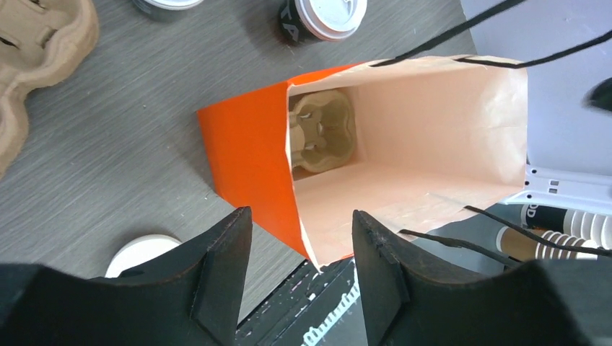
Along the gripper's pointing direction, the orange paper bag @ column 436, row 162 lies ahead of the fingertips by 14.8 cm.
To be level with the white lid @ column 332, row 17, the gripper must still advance 27.7 cm.
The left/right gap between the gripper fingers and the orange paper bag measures 14.7 cm to the right.
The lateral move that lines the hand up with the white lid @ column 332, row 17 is 3.2 cm to the right.
